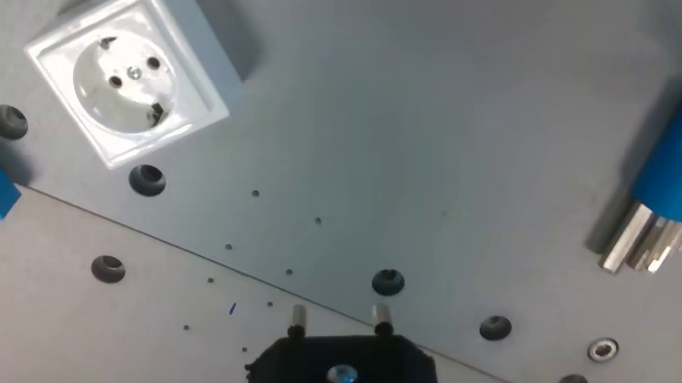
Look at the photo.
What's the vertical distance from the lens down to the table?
33.1 cm
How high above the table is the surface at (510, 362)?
0.0 cm
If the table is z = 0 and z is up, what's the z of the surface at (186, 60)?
4.8 cm
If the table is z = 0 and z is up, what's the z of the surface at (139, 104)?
3.4 cm
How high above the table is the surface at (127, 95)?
3.3 cm
